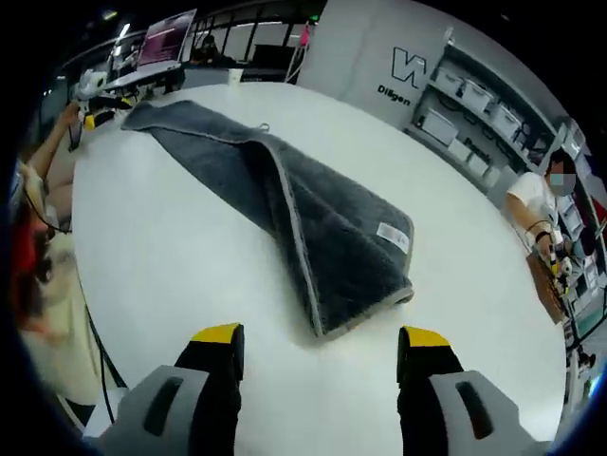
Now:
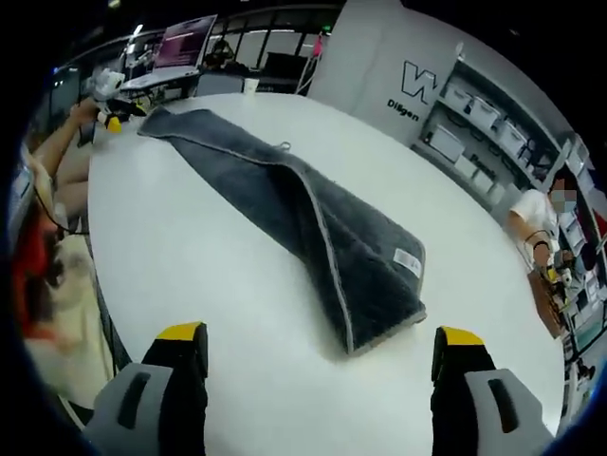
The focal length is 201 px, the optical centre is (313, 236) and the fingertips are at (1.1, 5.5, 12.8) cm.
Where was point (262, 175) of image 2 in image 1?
[236, 155]
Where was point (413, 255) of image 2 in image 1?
[400, 229]
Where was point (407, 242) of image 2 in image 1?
[392, 217]
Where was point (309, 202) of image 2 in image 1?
[276, 172]
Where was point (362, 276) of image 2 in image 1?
[335, 248]
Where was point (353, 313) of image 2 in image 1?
[321, 288]
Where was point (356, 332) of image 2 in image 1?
[326, 311]
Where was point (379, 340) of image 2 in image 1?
[357, 321]
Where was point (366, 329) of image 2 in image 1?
[341, 309]
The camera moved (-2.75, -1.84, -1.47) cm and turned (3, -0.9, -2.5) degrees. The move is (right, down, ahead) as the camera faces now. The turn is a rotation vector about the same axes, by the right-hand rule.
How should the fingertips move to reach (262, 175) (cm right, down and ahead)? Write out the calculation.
Same point in image 1: (236, 155)
Lens distortion: too large to triangulate
Estimated depth ≈ 30.3 cm
Right of the camera ≈ -8.2 cm
Down from the camera ≈ -9.7 cm
From the fingertips = (right, down, depth) - fingertips = (-8.2, -9.7, 30.3) - (1.1, 5.5, 12.8) = (-9.3, -15.2, 17.5) cm
Is that point where the fingertips would close? no
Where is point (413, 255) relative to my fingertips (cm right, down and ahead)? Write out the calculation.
Same point in image 1: (400, 229)
Lens distortion: too large to triangulate
Estimated depth ≈ 28.7 cm
Right of the camera ≈ 15.8 cm
Down from the camera ≈ 2.9 cm
From the fingertips = (right, down, depth) - fingertips = (15.8, 2.9, 28.7) - (1.1, 5.5, 12.8) = (14.7, -2.6, 15.9) cm
Is that point where the fingertips would close? no
